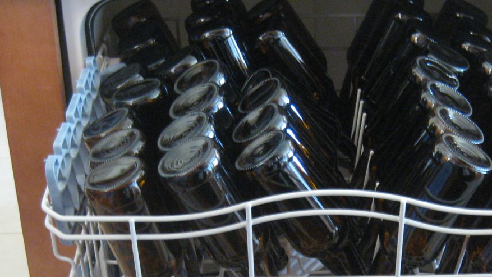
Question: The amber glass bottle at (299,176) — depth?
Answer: 1.31 m

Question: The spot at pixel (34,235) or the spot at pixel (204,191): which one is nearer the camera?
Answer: the spot at pixel (204,191)

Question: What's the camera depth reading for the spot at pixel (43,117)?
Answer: 1.50 m

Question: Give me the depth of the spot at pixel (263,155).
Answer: 1.29 m

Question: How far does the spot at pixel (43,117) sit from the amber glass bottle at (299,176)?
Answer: 0.38 m

